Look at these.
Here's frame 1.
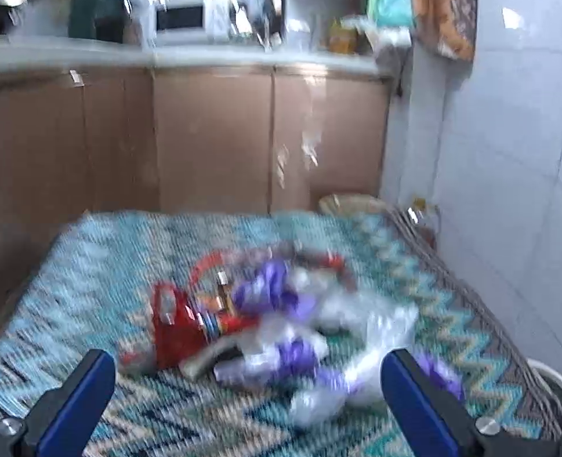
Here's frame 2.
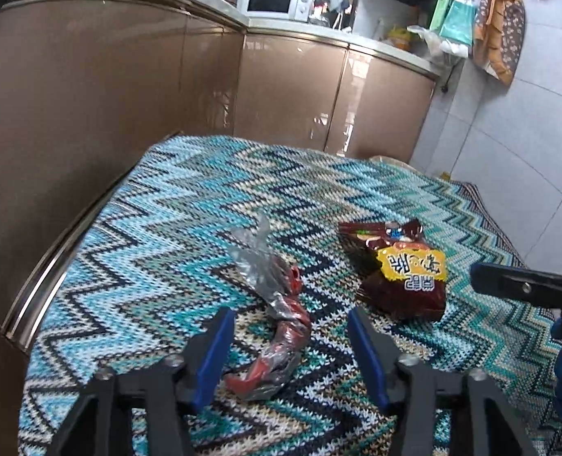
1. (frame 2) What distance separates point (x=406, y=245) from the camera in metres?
That's 0.18 meters.
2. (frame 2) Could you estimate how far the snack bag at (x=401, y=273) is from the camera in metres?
It's roughly 0.16 meters from the lens.
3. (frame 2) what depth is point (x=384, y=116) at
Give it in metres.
Approximately 1.04 meters.
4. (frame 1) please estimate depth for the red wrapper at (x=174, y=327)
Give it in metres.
Somewhere near 0.28 meters.
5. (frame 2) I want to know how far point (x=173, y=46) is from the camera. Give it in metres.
Roughly 0.39 meters.
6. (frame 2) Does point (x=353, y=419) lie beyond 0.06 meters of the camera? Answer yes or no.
yes
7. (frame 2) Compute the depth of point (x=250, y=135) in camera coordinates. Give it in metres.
The camera is 1.16 meters from point (x=250, y=135).
